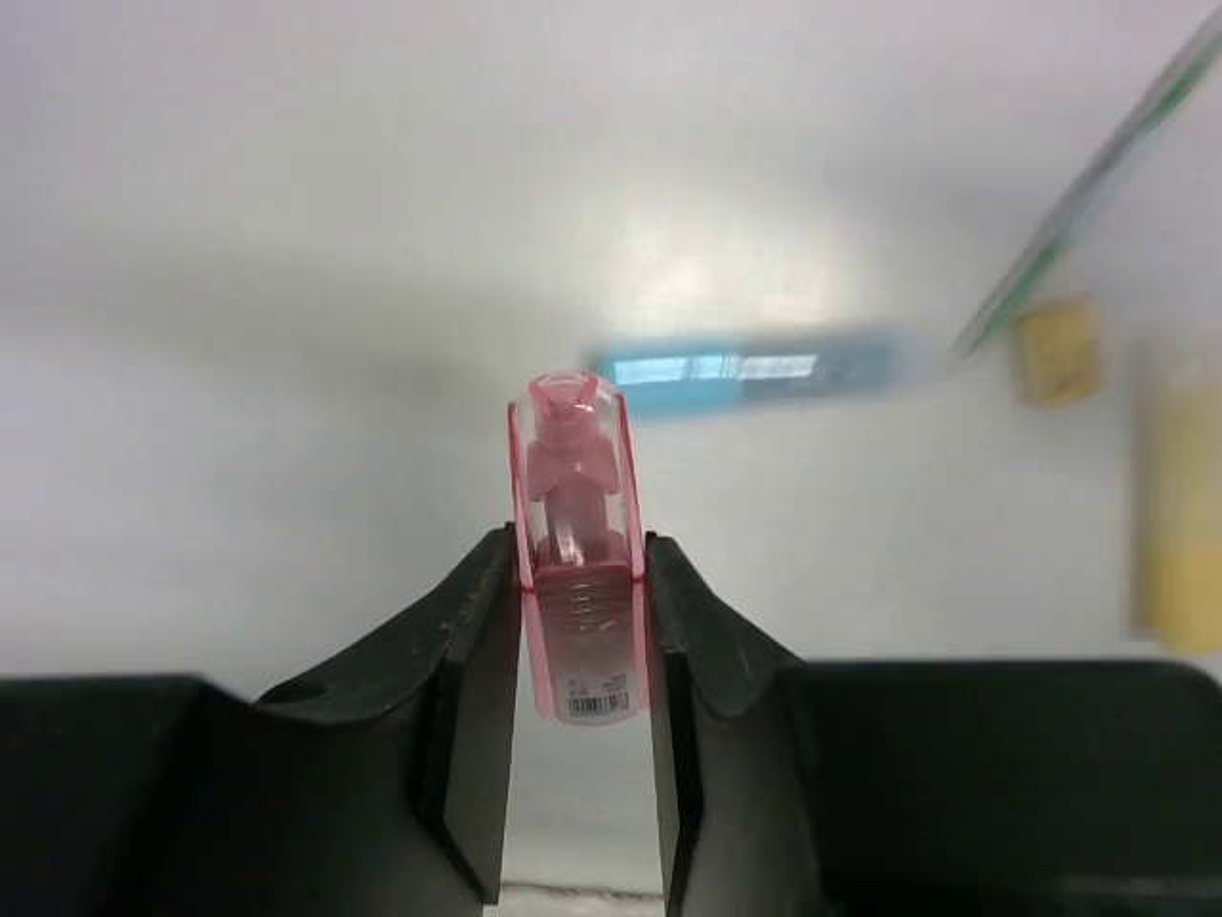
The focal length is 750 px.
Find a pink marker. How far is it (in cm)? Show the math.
Location: (569, 447)
Edges: (566, 371), (594, 723)
Size in the image = √((594 − 566)² + (723 − 371)²) = 353 px
True size ≈ 6.8 cm
Depth = focal length × true size ÷ size in the image = 750 × 6.8 ÷ 353 = 14.4 cm
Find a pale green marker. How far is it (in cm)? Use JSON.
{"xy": [1051, 253], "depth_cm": 27.1}
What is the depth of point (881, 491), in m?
0.280
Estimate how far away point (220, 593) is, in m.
0.264
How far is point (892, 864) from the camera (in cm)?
2.9
